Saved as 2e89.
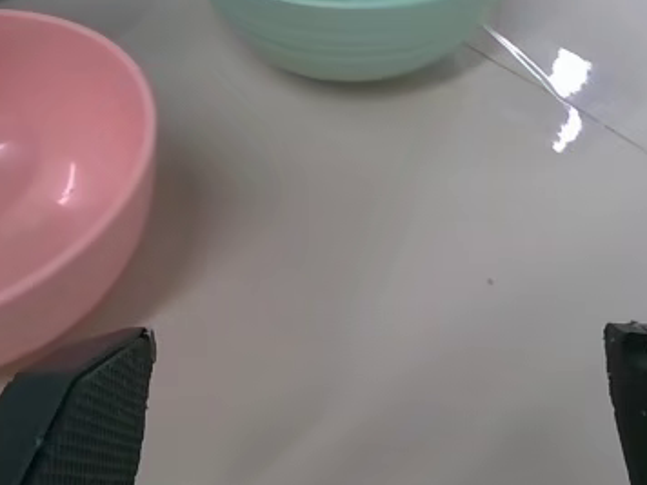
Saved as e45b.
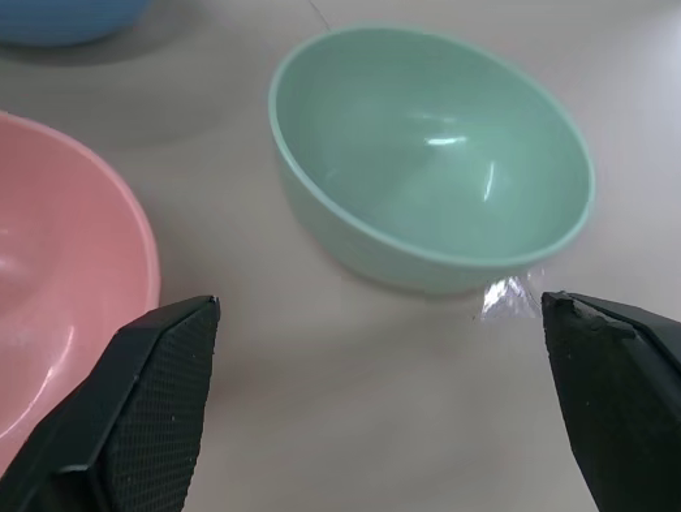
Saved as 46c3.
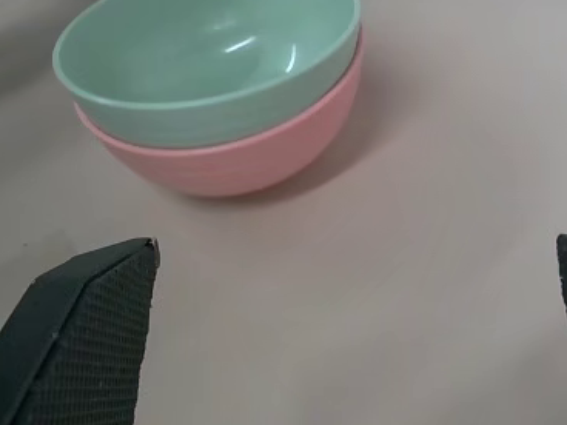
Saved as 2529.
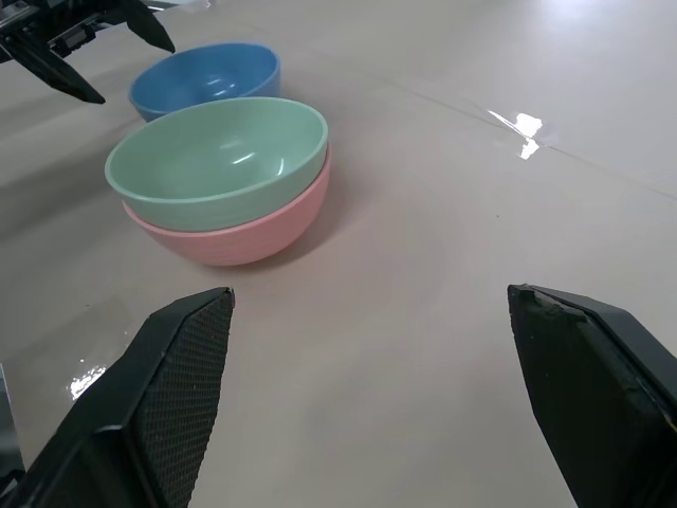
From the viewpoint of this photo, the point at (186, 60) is 15.4 inches away.
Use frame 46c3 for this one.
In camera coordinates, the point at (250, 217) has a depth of 10.1 inches.
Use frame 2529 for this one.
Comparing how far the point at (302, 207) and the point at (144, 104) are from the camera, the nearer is the point at (302, 207).
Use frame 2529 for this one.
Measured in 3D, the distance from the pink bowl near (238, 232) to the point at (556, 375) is 6.6 inches.
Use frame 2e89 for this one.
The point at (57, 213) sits 9.8 inches from the camera.
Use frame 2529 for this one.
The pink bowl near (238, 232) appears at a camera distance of 8.4 inches.
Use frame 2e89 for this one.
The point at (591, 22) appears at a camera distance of 12.9 inches.
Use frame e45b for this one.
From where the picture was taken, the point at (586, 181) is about 8.4 inches away.
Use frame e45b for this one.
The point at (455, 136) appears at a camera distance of 10.4 inches.
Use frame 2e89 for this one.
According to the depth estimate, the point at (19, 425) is 2.6 inches from the camera.
